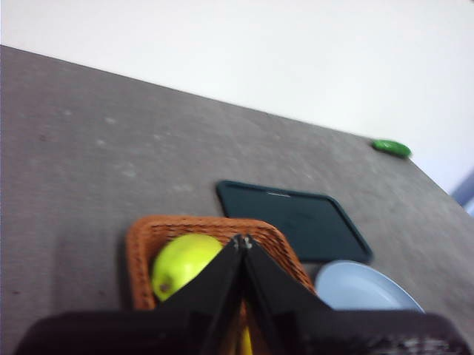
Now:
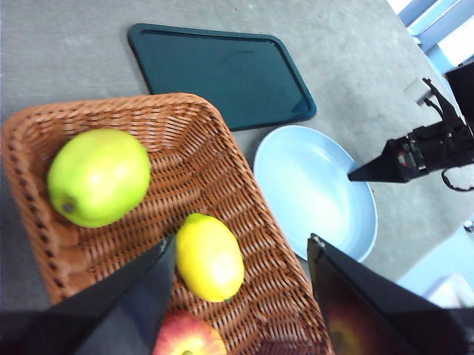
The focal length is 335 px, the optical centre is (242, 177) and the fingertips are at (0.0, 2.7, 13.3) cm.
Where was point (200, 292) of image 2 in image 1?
out of view
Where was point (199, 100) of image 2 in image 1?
[269, 226]
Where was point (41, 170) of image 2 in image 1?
[148, 259]
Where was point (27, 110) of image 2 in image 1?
[149, 217]
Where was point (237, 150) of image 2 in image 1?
[300, 268]
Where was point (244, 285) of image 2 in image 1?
out of view
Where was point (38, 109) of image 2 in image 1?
[156, 217]
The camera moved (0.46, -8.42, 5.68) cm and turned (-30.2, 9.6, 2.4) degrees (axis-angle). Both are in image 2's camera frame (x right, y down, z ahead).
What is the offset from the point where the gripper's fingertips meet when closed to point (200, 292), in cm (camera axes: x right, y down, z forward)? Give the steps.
In image 1: out of view, so can't triangulate
Depth by eye ~ 28.5 cm
Right of the camera = (x - centre x) * depth / focal length = (200 - 242) * 28.5 / 335 = -3.6 cm
Down from the camera = (y - centre y) * depth / focal length = (292 - 177) * 28.5 / 335 = 9.8 cm
From the fingertips = (right, down, depth) - fingertips = (-3.6, 9.8, 28.5) - (0.0, 2.7, 13.3) = (-3.6, 7.1, 15.2) cm
Is that point where the fingertips would close? no
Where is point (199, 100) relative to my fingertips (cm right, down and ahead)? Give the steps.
In image 1: (269, 226)
Lens distortion: small
Corrected for the turn = (269, 226) rotated by (30.2, -9.6, -2.4) degrees = (209, 42)
Disparity in y = 42 - 100 = -58 px
Pixels from centre = 42 - 177 = -135 px
Depth = (focal length * move down - pixels from centre * move ahead) / disparity = (335 * (-8.42) - (-135) * 5.68) / (-58) = (-2820.7 - (-766.8)) / (-58) = -2053.9 / (-58) = 35.4 cm
Right of the camera = (x - centre x) * depth / focal length = (199 - 242) * 35.4 / 335 = -4.5 cm
Down from the camera = (y - centre y) * depth / focal length = (100 - 177) * 35.4 / 335 = -8.1 cm
From the fingertips = (right, down, depth) - fingertips = (-4.5, -8.1, 35.4) - (0.0, 2.7, 13.3) = (-4.5, -10.8, 22.1) cm
Is that point where the fingertips would close? no
